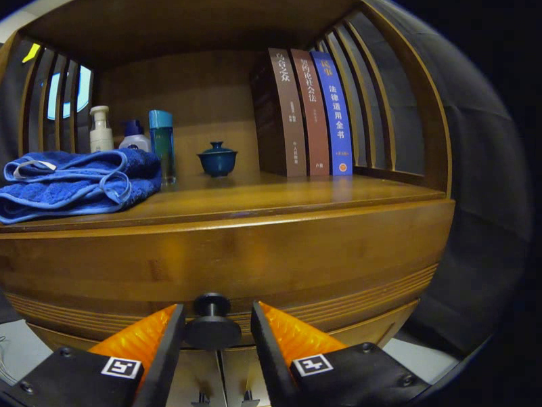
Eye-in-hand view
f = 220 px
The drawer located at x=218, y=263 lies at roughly 5 inches from the camera.
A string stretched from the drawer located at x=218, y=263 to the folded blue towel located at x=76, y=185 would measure 6 inches.
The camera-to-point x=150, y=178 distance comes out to 10 inches.
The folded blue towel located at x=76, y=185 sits 5 inches from the camera.
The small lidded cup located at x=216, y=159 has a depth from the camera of 14 inches.
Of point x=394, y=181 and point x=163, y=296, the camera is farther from point x=394, y=181.
